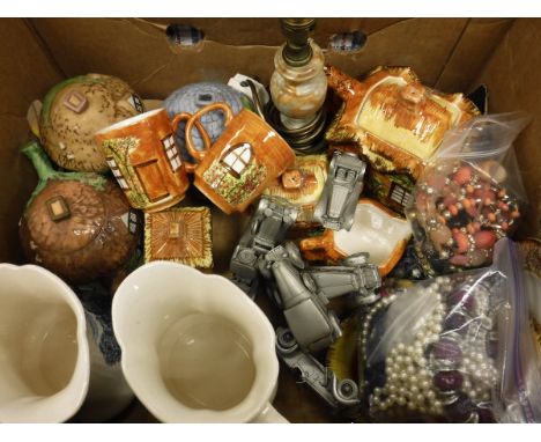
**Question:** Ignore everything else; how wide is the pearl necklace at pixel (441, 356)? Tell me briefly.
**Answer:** 12.0cm, roughly.

